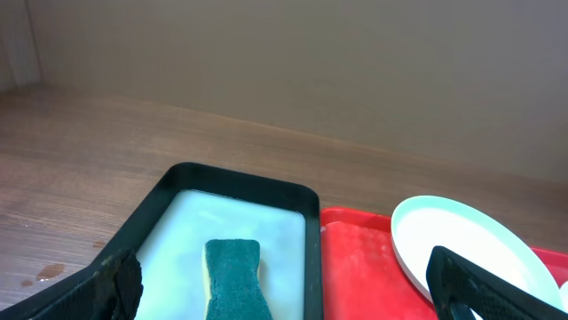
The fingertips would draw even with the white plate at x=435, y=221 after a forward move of 0.248 metres.
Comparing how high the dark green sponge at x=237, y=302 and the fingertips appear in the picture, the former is lower.
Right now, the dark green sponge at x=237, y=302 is 0.160 metres from the gripper tips.
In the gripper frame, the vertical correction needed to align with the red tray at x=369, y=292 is 0.182 metres down.
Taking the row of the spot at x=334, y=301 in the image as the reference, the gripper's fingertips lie above it.
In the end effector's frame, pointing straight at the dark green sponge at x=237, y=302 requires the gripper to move down.
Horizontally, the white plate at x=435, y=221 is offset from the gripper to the right.
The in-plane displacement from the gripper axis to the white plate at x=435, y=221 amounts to 0.208 metres right and 0.177 metres down.
